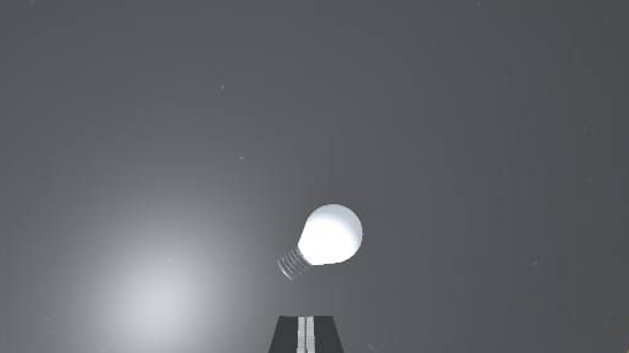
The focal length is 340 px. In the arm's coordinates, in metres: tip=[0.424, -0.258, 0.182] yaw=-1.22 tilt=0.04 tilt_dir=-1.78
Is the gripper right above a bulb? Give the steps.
Bulb: pixel (324, 240)
Going straight down, the gripper lands at: (300, 244)
Offset right in the picture ≈ 0.013 m
Offset up in the picture ≈ 0.006 m
Picture right, in the arm's axes = (cos(yaw), sin(yaw)) = (cos(-1.22), sin(-1.22)) = (0.344, -0.939)
Picture up, in the arm's axes = (-sin(yaw), cos(yaw)) = (0.939, 0.344)
Move = offset right × picture right + offset up × picture up = 0.013 × (0.344, -0.939) + 0.006 × (0.939, 0.344) = (0.010, -0.010) m
Target = tip + move = (0.424, -0.258) + (0.010, -0.010) = (0.434, -0.268) m
Length of the move = √(0.010² + (-0.010)²) = 0.014 m
Lined up (within 0.02 m)? 0.014 < 0.02, so yes
